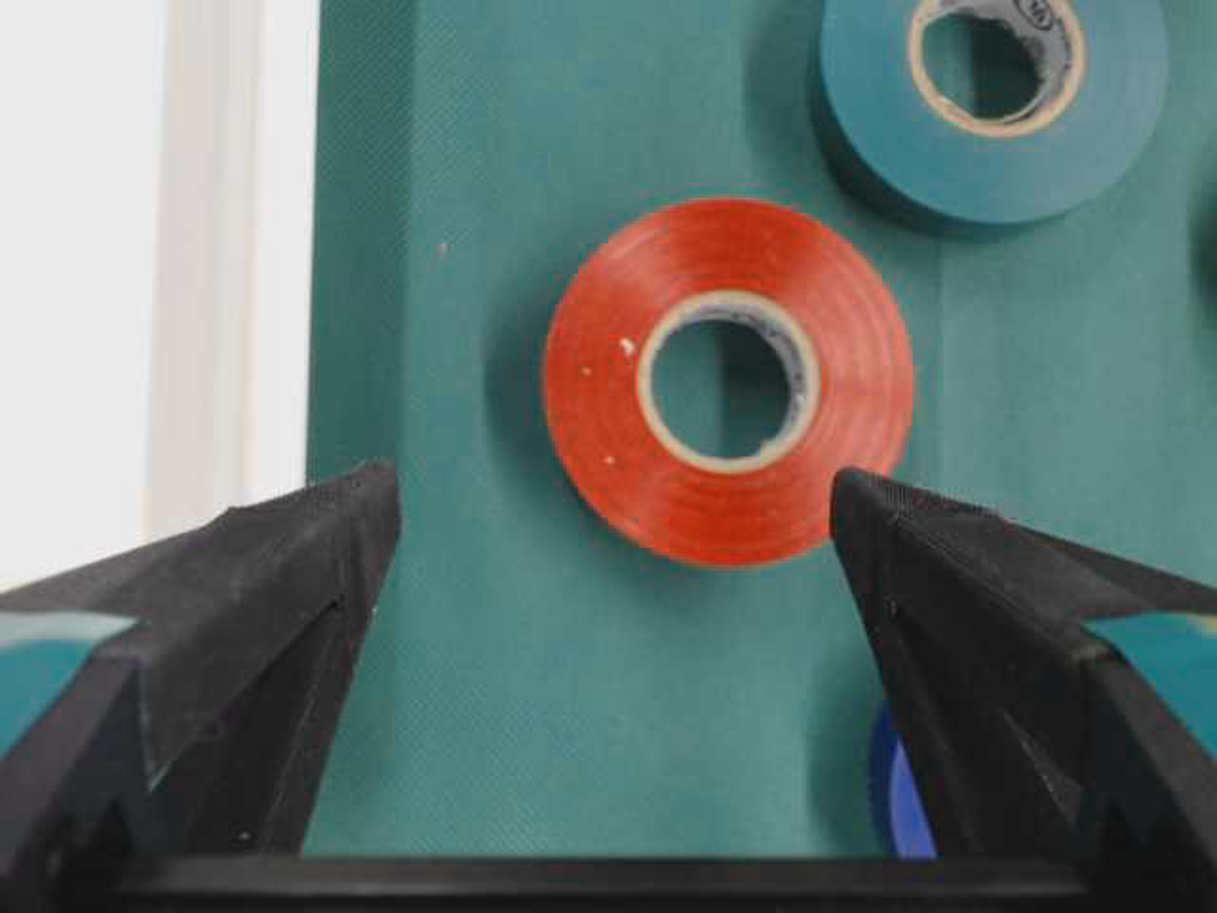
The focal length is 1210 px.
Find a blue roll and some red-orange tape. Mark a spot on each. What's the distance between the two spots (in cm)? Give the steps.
Blue roll: at (940, 166), depth ≈ 24.8 cm
Red-orange tape: at (746, 261), depth ≈ 24.4 cm
Difference in the image plane ≈ 4.5 cm
Depth difference = 24.8 - 24.4 = 0.4 cm
Total distance = √(difference in the image plane² + depth difference²) = √(4.5² + 0.4²) = 4.5 cm
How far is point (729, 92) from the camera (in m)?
0.265
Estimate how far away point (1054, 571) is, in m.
0.113
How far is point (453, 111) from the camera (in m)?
0.261
